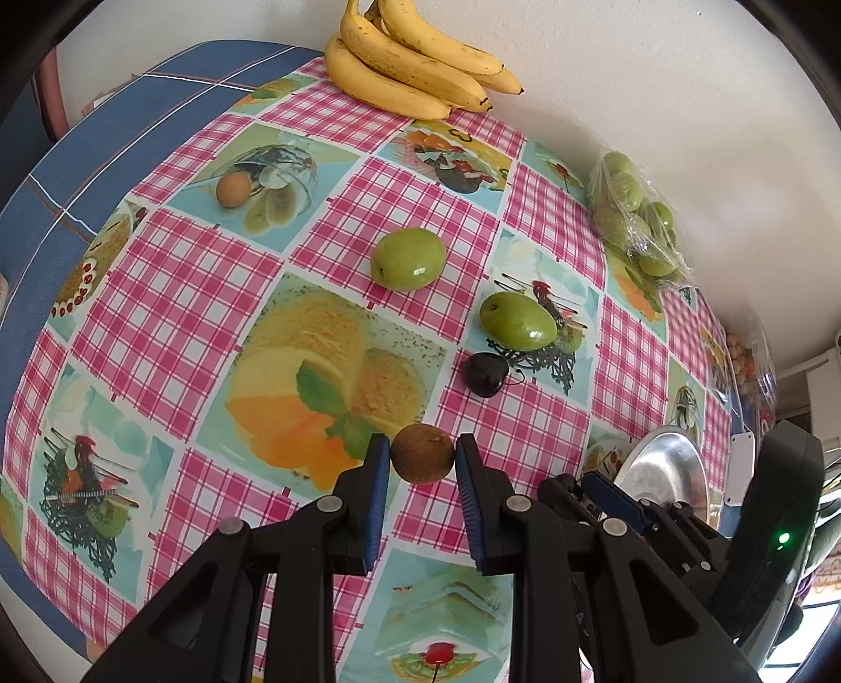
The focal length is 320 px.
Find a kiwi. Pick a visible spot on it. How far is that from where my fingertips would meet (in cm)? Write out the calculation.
Where the fingertips would meet: pixel (418, 445), depth ≈ 13.1 cm
Kiwi: pixel (422, 461), depth ≈ 11.8 cm
Forward = object depth - fingertip depth = 11.8 - 13.1 = -1.3 cm
Right of the fingertips ≈ 0.1 cm
Down from the fingertips ≈ 0.3 cm
Total distance = √(forward² + right² + down²) = √((-1.3)² + 0.1² + 0.3²) = 1.3 cm
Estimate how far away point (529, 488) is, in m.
0.20
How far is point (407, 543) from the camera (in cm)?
16.2
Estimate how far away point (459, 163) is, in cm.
26.0
